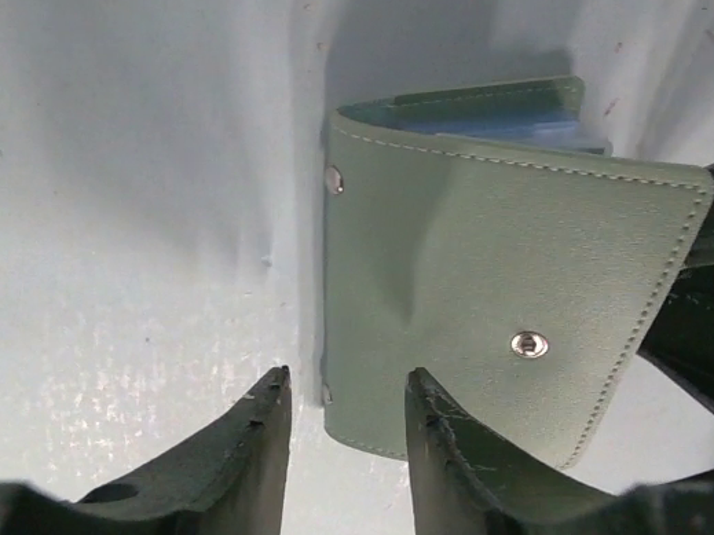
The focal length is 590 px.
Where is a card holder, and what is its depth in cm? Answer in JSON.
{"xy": [509, 241], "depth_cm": 13.4}
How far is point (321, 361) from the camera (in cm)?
18.5
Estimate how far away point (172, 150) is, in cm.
12.9
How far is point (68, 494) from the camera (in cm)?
17.2
